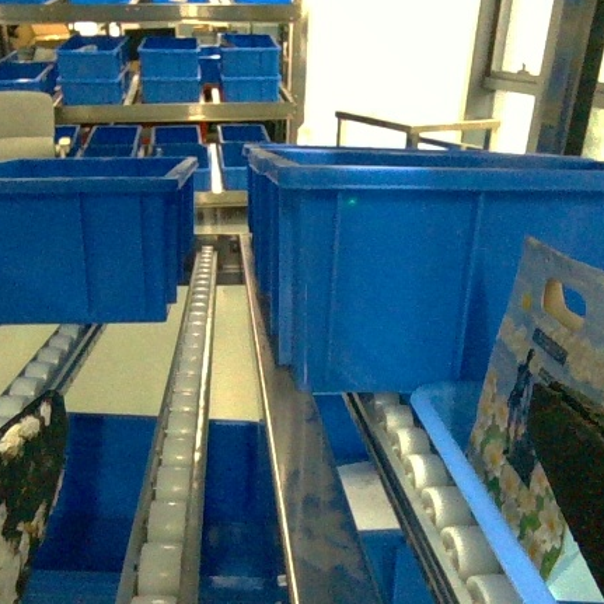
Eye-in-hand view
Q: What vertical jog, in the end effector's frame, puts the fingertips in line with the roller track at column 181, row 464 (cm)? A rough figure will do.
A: 24 centimeters down
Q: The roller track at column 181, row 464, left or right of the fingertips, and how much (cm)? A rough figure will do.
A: 6 centimeters left
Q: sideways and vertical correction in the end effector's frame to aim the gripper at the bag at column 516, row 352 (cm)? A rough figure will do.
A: 14 centimeters right, 13 centimeters down
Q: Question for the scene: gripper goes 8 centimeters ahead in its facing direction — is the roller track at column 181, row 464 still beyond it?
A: Yes
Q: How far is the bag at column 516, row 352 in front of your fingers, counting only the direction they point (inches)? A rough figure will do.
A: 7 inches
